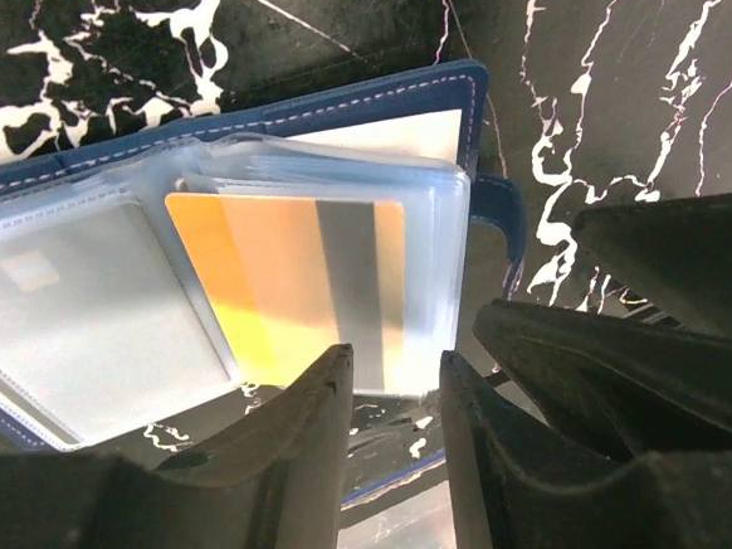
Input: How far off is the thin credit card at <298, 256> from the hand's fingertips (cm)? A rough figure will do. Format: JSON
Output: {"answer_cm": 4}
